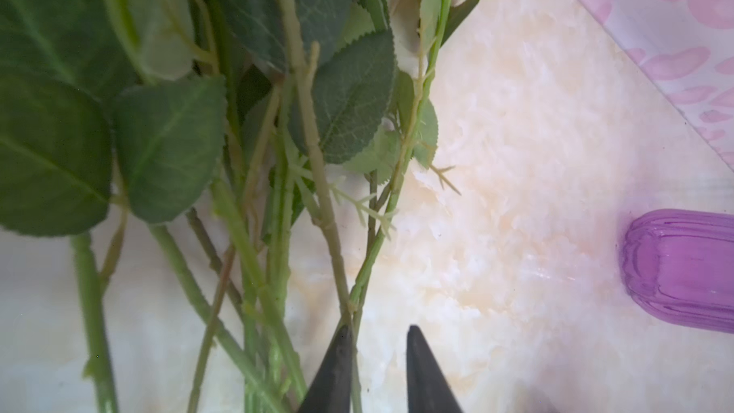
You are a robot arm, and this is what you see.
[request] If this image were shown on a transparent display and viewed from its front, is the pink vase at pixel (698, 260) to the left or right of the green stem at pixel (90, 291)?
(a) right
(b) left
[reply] (a) right
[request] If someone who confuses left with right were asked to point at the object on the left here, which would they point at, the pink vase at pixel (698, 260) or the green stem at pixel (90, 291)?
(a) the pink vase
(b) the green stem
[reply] (a) the pink vase
